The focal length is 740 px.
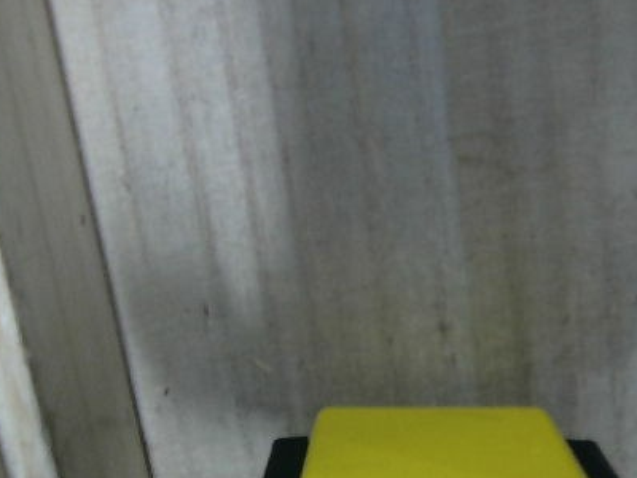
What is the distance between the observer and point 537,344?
16.4 centimetres

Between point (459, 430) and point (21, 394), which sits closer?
point (459, 430)

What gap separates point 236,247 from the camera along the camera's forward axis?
16.6cm

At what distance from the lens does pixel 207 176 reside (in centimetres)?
16.3

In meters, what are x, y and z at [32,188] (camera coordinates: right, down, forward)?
(-0.061, -0.011, 0.163)

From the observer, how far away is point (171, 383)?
172mm

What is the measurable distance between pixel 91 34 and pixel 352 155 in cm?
6.1

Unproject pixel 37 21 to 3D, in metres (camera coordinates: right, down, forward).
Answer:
(-0.059, -0.046, 0.159)

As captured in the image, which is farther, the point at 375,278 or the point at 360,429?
the point at 375,278

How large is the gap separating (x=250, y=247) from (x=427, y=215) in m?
0.040

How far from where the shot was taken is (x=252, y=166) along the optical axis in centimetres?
16.2

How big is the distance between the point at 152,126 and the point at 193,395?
2.43 inches

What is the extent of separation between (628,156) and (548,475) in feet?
0.235

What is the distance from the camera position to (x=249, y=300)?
0.550ft

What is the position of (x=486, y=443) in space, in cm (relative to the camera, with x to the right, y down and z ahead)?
(3.1, 3.7, 13.3)

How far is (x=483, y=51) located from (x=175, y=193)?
7.3cm

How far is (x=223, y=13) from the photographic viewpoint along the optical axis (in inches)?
6.16

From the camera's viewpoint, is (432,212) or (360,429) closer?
(360,429)

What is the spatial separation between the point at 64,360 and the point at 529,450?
0.331 ft

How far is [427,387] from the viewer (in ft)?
0.551

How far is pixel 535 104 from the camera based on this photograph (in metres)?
0.154
